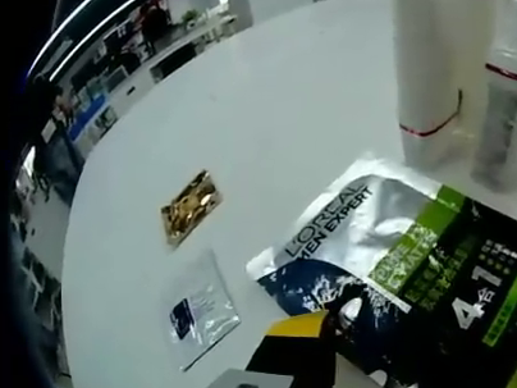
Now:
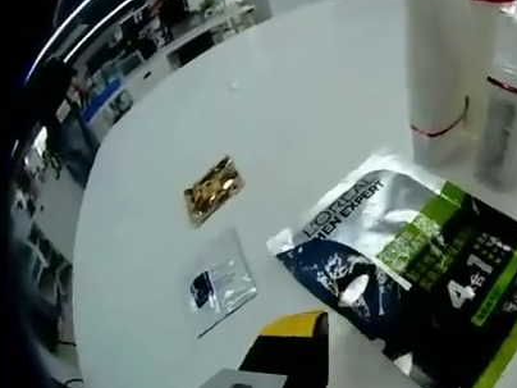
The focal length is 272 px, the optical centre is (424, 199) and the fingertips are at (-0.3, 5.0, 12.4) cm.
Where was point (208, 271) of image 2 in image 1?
[187, 299]
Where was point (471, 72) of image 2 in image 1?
[464, 62]
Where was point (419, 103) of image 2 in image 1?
[409, 99]
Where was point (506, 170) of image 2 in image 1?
[508, 169]
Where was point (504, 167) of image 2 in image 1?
[507, 165]
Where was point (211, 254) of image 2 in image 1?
[190, 279]
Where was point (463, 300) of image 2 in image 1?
[472, 319]
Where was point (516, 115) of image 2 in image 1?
out of view
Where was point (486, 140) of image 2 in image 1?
[486, 136]
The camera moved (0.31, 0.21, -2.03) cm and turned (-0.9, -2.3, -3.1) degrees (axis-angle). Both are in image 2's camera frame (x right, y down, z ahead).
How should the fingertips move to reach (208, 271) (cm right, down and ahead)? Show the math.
Same point in image 1: (187, 299)
Lens distortion: too large to triangulate
Depth by eye ≈ 14.7 cm
Right of the camera ≈ -16.0 cm
Down from the camera ≈ 5.4 cm
Offset = (right, down, depth) − fingertips = (-16.0, 5.4, 14.7) − (-0.3, 5.0, 12.4) = (-15.7, 0.4, 2.3) cm
Between the fingers? no
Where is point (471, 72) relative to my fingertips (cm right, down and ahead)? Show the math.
Same point in image 1: (464, 62)
Lens distortion: significant, but it mostly cancels in the depth
With the camera's turn undone = (464, 62) rotated by (0.9, 2.3, 3.1) degrees = (483, 58)
Disparity in y = 58 − 72 = -14 px
Pixels from centre = 58 − 199 = -141 px
Depth = (focal length × move down − pixels from centre × move ahead) / disparity = (272 × 0.21 − (-141) × (-2.03)) / (-14) = (57.12 − 286.23) / (-14) = -229.11 / (-14) = 16.4 cm
Right of the camera ≈ 3.1 cm
Down from the camera ≈ -8.4 cm
Offset = (right, down, depth) − fingertips = (3.1, -8.4, 16.4) − (-0.3, 5.0, 12.4) = (3.4, -13.4, 4.0) cm
Between the fingers? no
